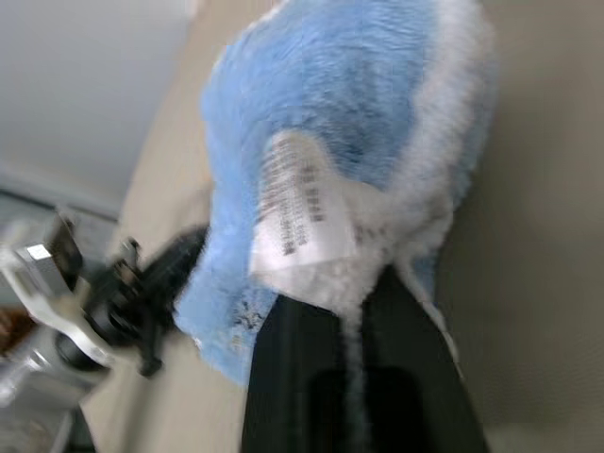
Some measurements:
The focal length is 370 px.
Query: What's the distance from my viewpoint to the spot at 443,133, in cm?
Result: roughly 8.4 centimetres
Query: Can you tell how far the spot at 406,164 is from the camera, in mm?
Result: roughly 85 millimetres
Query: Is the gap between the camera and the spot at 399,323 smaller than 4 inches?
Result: yes
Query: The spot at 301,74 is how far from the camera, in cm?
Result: roughly 9.7 centimetres
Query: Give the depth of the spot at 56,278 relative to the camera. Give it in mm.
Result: roughly 226 millimetres
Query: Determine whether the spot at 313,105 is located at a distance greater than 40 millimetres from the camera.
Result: yes
